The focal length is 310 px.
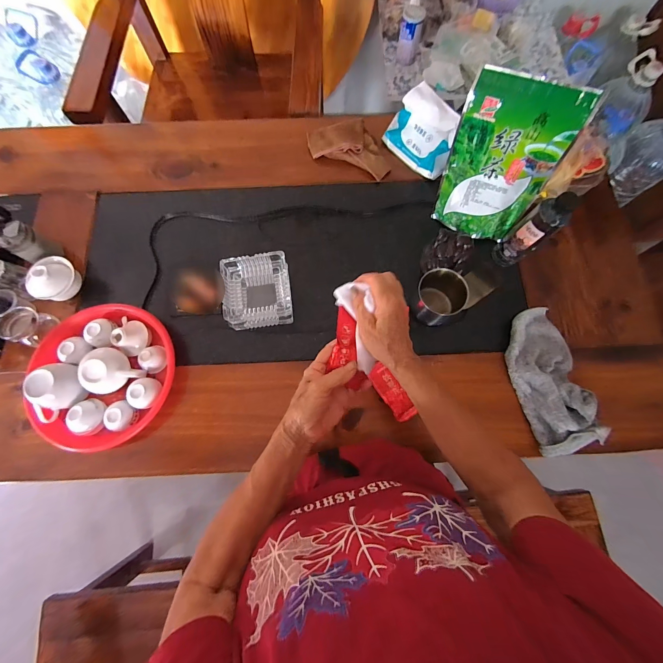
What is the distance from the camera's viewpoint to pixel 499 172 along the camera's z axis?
0.552 metres

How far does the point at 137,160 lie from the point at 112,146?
0.086 m

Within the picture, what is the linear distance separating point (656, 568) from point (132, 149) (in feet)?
6.752

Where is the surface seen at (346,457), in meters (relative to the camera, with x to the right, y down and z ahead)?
(0.022, 0.189, 0.458)

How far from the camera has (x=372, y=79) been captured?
137.9 cm

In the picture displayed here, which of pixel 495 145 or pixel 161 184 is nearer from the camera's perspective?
pixel 495 145

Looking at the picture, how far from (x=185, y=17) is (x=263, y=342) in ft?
4.748

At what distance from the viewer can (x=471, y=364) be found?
1.938ft

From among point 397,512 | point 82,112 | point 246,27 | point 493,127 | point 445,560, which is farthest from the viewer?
point 246,27

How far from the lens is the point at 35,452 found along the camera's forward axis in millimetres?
524

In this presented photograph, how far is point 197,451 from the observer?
1.772 ft

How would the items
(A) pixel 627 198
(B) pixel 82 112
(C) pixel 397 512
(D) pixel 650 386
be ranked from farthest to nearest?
(A) pixel 627 198, (B) pixel 82 112, (D) pixel 650 386, (C) pixel 397 512

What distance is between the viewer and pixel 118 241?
67.2cm

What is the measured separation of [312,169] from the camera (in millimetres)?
681

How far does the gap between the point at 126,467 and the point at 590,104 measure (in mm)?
950

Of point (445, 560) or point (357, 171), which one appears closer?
point (445, 560)

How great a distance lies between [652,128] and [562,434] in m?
1.296

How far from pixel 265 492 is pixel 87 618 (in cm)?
89.2

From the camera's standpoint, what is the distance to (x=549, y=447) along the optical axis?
51.5cm

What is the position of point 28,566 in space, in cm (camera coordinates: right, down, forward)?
(-107.5, 83.4, 108.3)

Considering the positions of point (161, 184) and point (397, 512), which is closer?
point (397, 512)

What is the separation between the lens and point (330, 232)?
647mm

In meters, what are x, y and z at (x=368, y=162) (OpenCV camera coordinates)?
(0.082, -0.373, 0.672)
